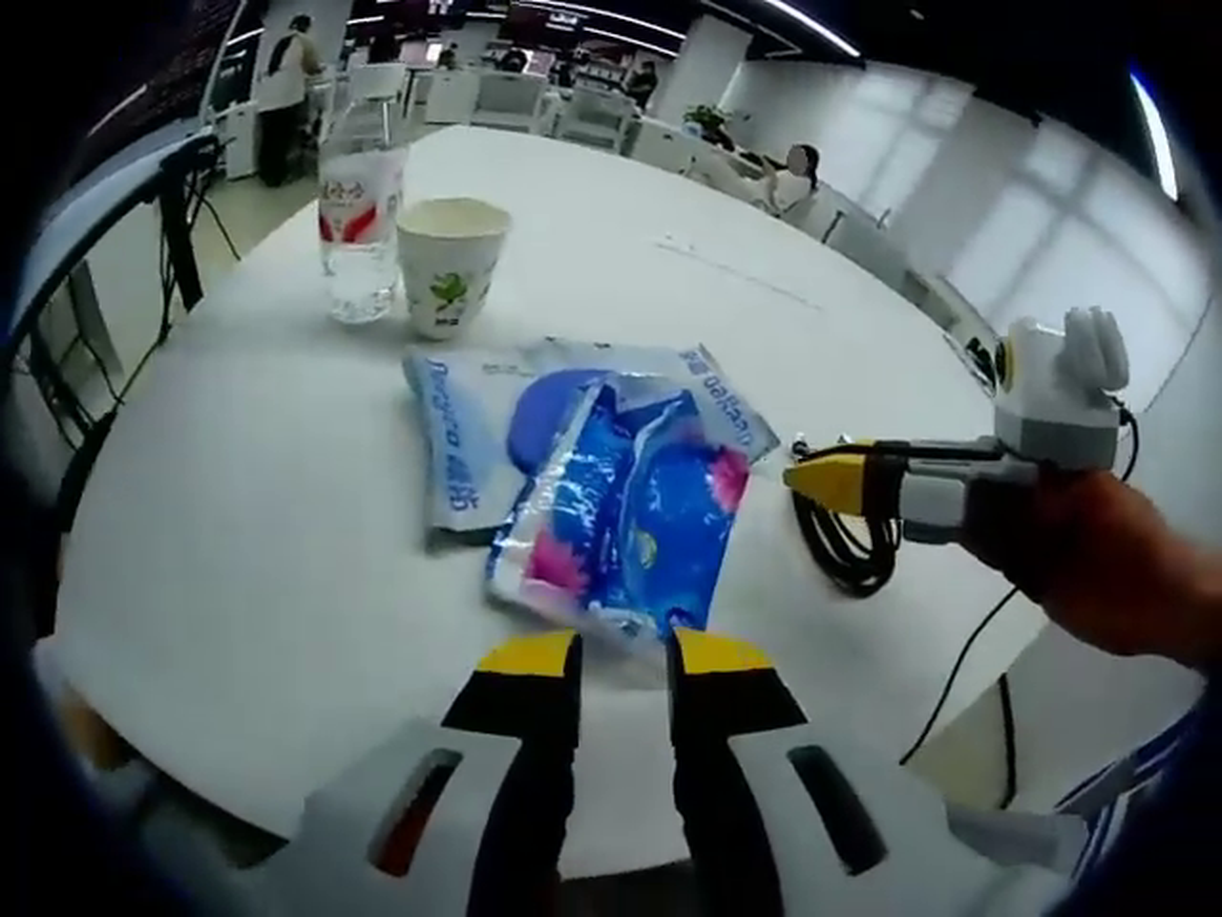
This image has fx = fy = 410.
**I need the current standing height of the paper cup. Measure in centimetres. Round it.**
8

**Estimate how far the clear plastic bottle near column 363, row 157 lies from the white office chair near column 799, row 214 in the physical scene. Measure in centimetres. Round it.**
353

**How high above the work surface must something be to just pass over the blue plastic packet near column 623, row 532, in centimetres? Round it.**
4

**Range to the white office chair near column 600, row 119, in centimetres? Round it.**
218

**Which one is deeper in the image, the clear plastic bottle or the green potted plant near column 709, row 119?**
green potted plant

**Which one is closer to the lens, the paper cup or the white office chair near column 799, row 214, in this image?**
paper cup

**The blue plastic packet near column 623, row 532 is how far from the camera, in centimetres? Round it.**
17

